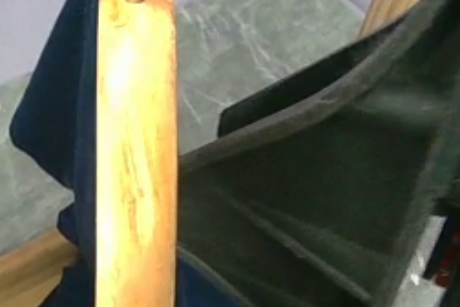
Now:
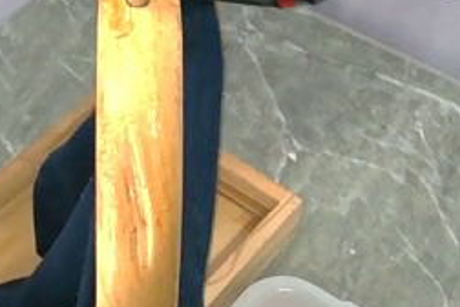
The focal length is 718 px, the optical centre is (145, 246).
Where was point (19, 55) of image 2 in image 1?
hidden
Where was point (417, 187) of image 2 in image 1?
out of view
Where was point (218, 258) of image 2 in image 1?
out of view
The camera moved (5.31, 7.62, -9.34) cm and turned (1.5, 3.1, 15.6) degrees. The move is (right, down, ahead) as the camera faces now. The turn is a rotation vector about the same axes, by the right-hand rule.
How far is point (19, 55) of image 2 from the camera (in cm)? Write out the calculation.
In image 1: hidden, so can't triangulate
Depth ≈ 81.8 cm
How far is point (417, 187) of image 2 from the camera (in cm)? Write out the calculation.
In image 1: out of view, so can't triangulate
Depth ≈ 69.9 cm
